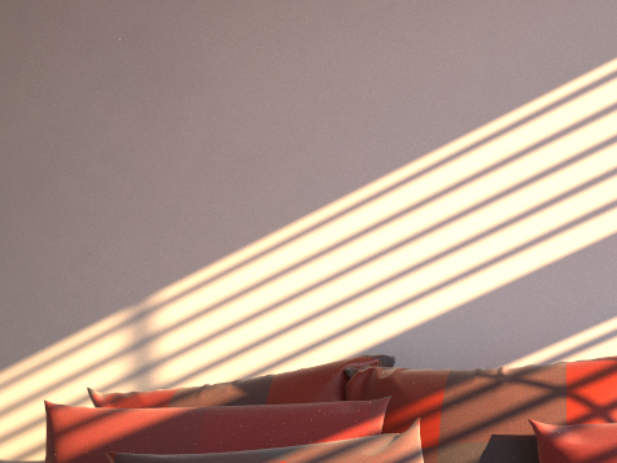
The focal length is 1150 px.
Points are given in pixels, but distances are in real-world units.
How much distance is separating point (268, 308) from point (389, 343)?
32cm

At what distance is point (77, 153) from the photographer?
3074 mm

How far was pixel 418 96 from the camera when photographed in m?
2.74

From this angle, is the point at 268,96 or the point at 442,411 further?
the point at 268,96

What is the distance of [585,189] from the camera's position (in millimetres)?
2589

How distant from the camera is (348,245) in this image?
2.79 metres

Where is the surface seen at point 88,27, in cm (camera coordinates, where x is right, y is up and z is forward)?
(-58, 53, 308)

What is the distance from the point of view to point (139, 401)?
270cm

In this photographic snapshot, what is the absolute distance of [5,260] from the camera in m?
3.14

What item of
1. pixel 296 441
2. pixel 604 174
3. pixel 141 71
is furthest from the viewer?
pixel 141 71

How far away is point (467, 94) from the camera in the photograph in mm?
2699

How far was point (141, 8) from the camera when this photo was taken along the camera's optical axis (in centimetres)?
302

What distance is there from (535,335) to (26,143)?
4.79ft

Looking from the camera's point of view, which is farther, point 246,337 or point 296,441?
point 246,337

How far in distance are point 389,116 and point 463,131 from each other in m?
0.19

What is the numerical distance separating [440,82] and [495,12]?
0.20m

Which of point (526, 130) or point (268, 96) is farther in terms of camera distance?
point (268, 96)

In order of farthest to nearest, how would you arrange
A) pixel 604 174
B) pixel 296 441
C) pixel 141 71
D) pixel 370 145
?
pixel 141 71
pixel 370 145
pixel 604 174
pixel 296 441

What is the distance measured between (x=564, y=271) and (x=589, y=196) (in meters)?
0.18

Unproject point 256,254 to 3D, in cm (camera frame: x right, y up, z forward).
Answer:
(-13, -6, 288)

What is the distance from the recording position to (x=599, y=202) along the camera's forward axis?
2.58 metres

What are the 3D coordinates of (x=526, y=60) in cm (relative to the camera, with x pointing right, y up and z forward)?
(50, 39, 265)

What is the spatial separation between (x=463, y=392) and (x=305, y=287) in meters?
0.60
